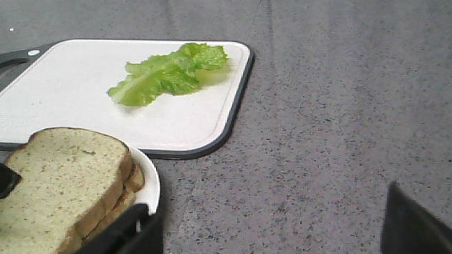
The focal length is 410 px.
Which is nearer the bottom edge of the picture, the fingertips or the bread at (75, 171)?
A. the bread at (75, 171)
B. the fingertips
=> B
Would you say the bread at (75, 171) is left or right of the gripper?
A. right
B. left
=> B
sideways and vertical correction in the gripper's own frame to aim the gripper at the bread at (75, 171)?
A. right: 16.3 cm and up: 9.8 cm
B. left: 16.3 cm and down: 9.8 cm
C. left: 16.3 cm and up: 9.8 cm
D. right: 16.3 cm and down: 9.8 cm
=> B
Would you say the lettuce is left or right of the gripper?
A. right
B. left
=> B
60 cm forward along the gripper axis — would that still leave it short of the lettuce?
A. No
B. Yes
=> A
